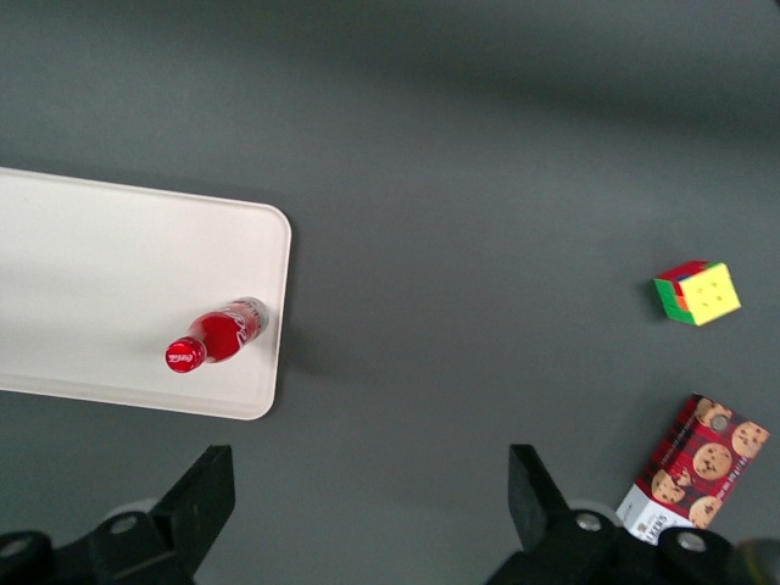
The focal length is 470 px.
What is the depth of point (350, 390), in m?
0.594
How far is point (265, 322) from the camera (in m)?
0.570
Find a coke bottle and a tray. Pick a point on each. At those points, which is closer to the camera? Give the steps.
Coke bottle: pixel (221, 332), depth ≈ 44.3 cm
Tray: pixel (112, 267), depth ≈ 56.3 cm
Compare the depths: 44.3 < 56.3
Answer: coke bottle
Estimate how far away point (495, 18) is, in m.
0.543
